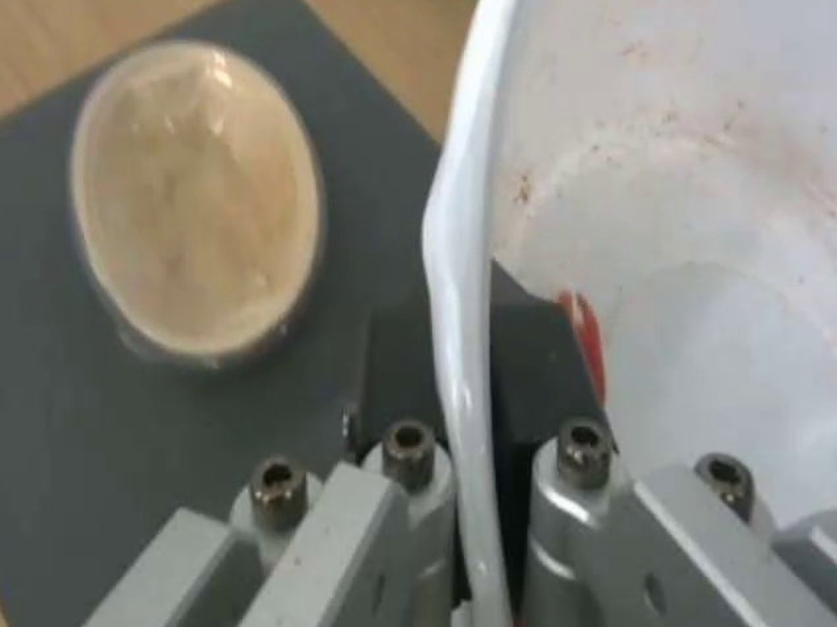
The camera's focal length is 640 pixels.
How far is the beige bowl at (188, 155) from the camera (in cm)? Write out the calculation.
Actual size ~ 21.6 cm
Opposite edges: (166, 43), (229, 360)
Size in the image = sqrt((229 - 166)**2 + (360 - 43)**2) = 323 px
Depth = focal length * actual size / size in the image = 640 * 21.6 / 323 = 42.8 cm
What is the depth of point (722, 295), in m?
0.198
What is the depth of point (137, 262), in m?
0.405
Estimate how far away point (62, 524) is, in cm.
37.2
